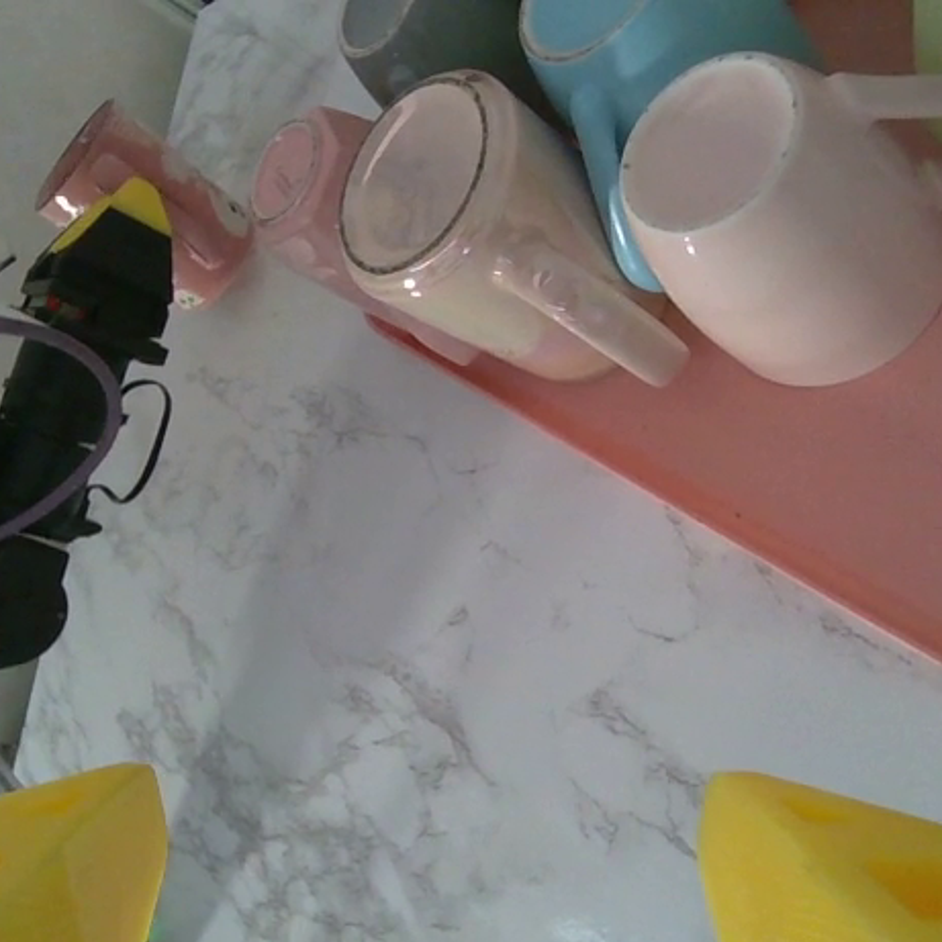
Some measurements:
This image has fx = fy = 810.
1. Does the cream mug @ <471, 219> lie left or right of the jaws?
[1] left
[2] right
2
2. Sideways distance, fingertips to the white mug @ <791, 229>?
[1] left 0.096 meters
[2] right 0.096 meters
2
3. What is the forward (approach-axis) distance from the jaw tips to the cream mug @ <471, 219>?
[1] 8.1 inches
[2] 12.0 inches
1
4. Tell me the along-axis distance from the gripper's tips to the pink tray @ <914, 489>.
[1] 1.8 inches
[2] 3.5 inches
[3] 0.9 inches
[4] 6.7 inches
4
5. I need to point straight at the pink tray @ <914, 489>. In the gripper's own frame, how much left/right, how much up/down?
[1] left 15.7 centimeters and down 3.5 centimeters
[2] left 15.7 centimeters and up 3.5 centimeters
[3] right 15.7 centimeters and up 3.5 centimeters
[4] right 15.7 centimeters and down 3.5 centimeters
4
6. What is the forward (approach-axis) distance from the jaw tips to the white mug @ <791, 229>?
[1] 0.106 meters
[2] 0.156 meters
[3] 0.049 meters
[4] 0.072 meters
2
